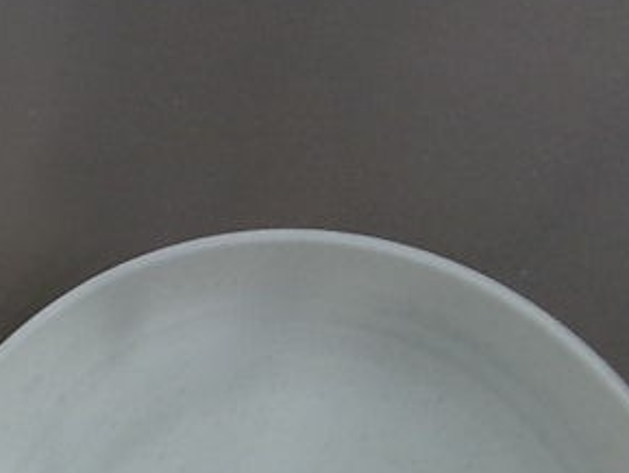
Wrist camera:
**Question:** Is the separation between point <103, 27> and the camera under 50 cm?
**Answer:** yes

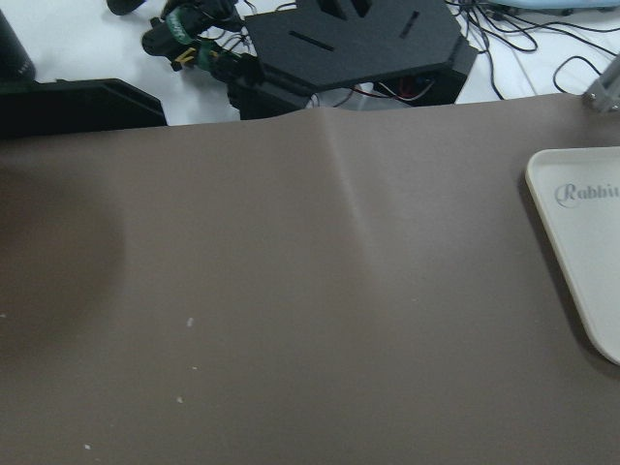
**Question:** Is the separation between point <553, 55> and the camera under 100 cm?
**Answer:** yes

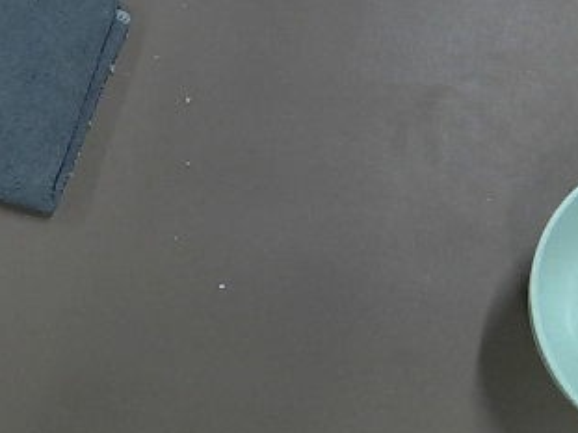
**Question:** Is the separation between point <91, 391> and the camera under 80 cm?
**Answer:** yes

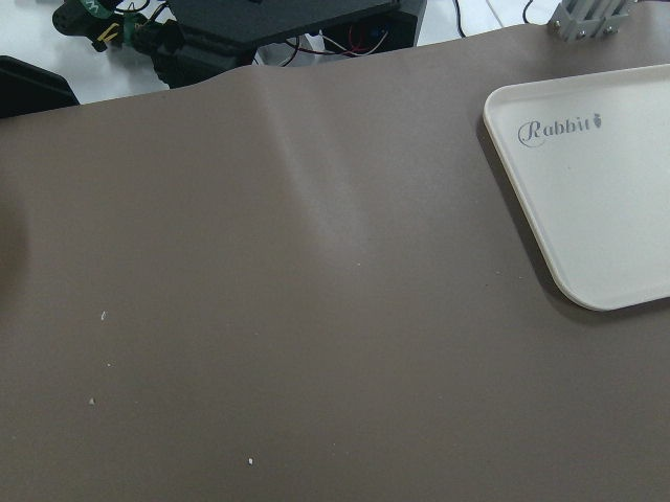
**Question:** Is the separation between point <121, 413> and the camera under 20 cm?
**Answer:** no

